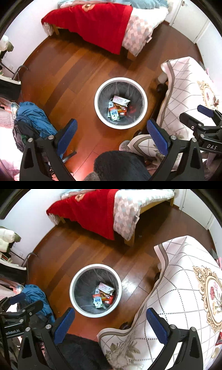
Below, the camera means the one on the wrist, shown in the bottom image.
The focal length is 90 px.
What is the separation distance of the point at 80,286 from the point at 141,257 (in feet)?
1.724

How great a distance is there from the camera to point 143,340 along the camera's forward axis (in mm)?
141

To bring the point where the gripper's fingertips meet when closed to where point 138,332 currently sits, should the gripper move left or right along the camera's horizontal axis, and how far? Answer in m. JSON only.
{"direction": "right", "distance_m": 0.065}

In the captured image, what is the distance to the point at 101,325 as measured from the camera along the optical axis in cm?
55.6

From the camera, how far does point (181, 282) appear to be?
15.6cm

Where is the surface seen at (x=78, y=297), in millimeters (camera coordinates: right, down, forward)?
(-162, 72, 405)

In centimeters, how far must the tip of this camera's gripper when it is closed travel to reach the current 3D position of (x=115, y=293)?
39.5

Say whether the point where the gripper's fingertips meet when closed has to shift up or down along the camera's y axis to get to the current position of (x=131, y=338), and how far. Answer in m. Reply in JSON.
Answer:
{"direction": "down", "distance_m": 0.109}

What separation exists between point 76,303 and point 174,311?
1.227 ft

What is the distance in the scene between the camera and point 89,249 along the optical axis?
0.770 meters

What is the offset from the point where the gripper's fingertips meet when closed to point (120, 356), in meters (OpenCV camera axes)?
(0.023, 0.133, 0.016)

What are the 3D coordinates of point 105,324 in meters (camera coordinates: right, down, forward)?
(-0.035, 0.287, 0.553)

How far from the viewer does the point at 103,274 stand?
0.441 meters

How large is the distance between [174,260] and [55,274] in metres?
0.966

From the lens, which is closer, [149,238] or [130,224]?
[130,224]

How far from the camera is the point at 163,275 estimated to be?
1.009 ft

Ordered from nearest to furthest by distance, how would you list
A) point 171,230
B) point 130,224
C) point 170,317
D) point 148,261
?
point 170,317 < point 130,224 < point 148,261 < point 171,230

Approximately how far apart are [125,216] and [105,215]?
165mm

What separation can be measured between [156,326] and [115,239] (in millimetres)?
827

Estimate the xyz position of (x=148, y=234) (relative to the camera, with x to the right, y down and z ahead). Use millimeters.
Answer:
(402, -512, 722)

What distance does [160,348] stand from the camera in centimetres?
12.1

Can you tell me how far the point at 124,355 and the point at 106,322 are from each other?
17.02 inches

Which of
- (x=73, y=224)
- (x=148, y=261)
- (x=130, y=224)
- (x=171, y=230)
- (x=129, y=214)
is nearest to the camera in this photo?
(x=129, y=214)

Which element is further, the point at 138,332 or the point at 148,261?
the point at 148,261

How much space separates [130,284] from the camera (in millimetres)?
609

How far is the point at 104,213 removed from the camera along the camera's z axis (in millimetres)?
450

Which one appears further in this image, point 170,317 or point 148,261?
point 148,261
